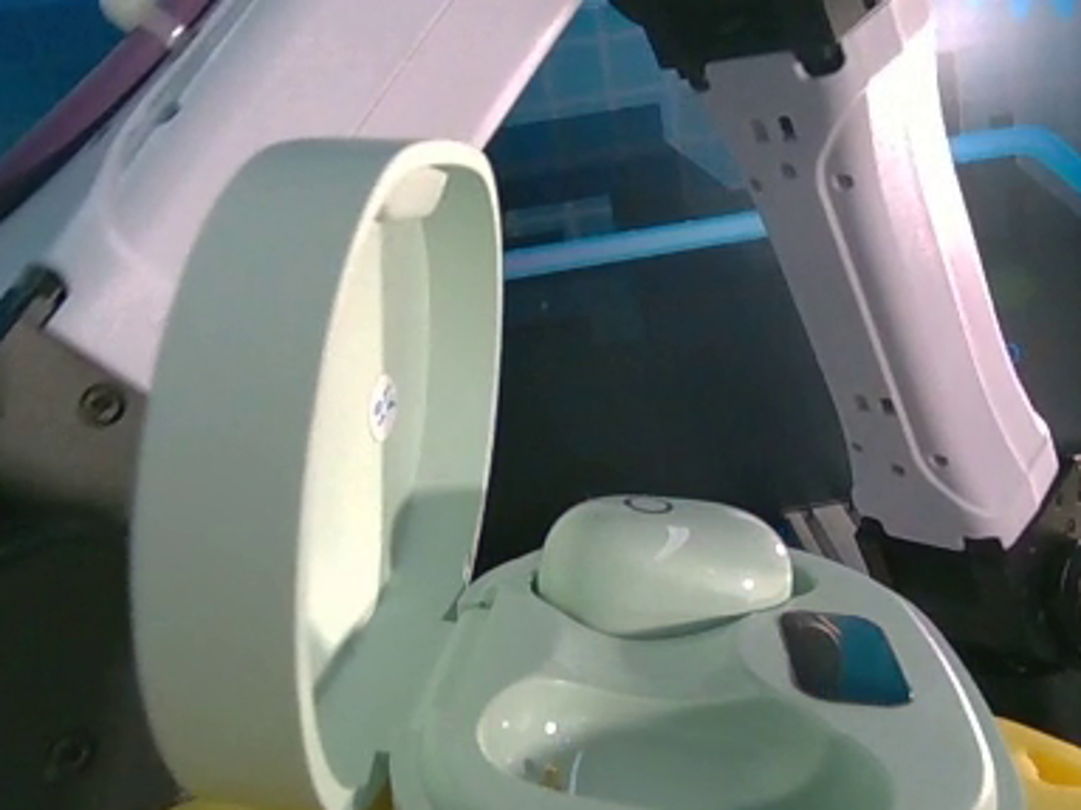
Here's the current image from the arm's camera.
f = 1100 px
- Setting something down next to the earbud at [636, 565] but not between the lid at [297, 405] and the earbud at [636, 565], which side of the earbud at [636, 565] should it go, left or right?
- right
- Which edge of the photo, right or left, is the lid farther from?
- right
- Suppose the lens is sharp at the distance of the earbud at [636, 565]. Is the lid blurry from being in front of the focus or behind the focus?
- in front of the focus
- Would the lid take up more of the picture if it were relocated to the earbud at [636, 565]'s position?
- no
